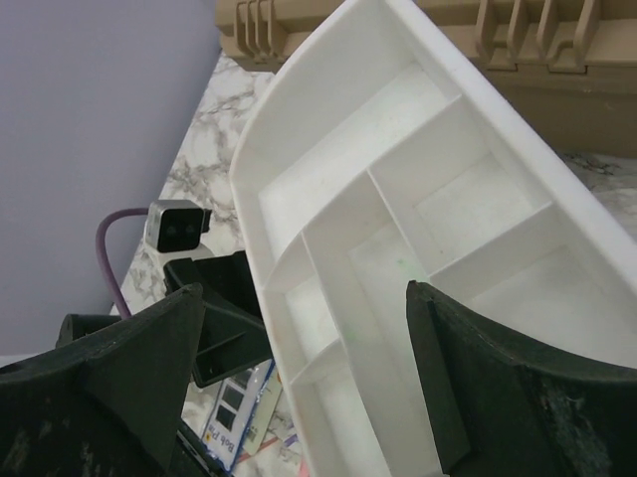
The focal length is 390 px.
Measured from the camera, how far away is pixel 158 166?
0.84 meters

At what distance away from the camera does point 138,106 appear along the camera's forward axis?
781 mm

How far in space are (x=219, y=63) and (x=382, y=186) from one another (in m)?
0.76

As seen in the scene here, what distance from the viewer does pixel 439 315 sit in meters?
0.11

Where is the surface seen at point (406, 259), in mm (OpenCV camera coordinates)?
(46, 10, 213)

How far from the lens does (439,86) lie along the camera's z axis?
222 mm

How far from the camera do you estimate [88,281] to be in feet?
2.62

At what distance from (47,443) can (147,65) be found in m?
0.86

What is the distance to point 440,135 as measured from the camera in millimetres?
179

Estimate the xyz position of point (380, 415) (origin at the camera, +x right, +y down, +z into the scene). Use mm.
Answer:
(27, 79, 175)

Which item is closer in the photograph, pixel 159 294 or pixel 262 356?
pixel 262 356

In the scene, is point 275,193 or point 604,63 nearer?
point 604,63

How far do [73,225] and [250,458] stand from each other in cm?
56.1

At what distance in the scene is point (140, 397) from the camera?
0.317 feet

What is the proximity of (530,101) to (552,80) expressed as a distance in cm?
9.0

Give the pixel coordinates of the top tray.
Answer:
[397,229]

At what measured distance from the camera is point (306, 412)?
215 mm

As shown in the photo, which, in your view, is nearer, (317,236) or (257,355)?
(317,236)
